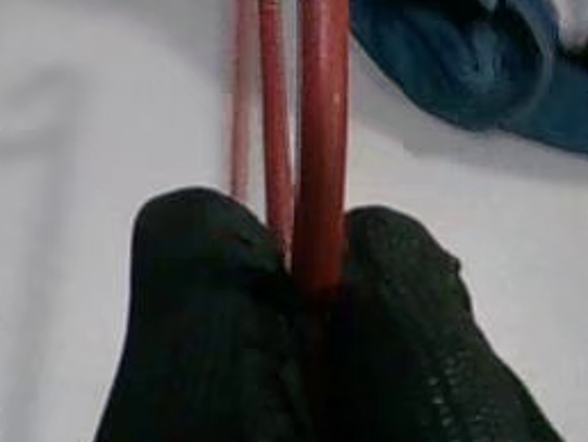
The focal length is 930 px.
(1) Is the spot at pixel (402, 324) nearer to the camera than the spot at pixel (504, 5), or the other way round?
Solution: the spot at pixel (402, 324)
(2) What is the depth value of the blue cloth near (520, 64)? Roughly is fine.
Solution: 0.34m
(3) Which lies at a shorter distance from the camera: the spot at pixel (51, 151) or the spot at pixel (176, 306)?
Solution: the spot at pixel (176, 306)
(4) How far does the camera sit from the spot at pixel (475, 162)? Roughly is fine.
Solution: 0.33m
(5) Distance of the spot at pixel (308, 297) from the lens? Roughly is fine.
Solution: 0.08m
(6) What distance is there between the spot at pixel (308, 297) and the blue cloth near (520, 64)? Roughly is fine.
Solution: 0.28m
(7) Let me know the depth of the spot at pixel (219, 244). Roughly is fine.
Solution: 0.08m
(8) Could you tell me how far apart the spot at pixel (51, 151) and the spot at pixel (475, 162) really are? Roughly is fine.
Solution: 0.15m
